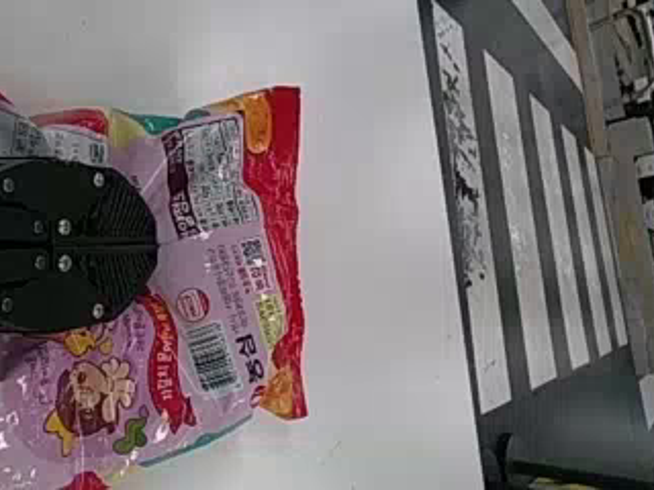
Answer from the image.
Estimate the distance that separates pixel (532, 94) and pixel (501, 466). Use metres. Estimated: 3.00 meters.
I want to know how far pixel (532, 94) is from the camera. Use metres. 3.88 meters.
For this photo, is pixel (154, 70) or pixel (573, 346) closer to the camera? Should be pixel (154, 70).
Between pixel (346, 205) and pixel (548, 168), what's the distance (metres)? I get 4.05 meters.
